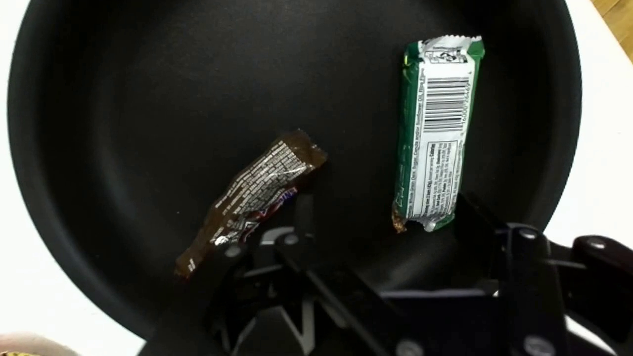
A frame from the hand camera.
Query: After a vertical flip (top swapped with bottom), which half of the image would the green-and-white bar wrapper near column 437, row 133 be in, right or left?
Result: Right
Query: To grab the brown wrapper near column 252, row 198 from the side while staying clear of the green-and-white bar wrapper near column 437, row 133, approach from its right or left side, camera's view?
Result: Left
